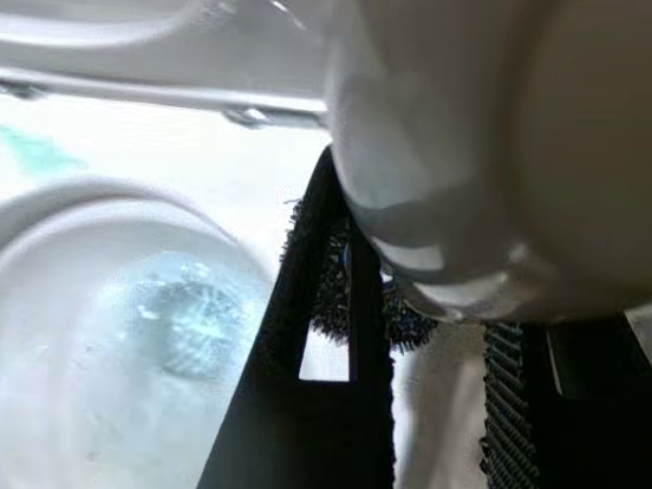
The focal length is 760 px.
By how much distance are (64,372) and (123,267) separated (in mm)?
94

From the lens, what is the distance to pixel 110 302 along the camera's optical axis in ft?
1.982

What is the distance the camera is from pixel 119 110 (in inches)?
17.57

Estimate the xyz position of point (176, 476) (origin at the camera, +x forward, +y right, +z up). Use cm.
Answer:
(61.2, -11.6, -18.0)

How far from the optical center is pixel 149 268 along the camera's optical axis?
1.954ft

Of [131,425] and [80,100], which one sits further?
[131,425]

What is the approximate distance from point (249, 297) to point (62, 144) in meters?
0.202

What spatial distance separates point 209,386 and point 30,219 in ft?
0.689

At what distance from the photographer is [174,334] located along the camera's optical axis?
0.638 metres

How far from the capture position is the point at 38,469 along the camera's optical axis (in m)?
0.591

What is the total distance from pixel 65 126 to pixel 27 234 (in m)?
0.100

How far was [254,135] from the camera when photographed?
1.423 ft

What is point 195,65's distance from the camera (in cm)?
35.2

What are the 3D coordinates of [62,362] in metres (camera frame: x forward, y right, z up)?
(0.596, -0.201, -0.089)

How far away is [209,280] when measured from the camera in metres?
0.608

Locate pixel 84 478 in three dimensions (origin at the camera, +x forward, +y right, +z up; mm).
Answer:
(603, -185, -179)

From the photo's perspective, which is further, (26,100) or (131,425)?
(131,425)

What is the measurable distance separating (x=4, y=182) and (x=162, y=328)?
0.688 ft

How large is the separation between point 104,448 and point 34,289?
5.55 inches

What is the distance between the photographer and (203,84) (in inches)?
14.93
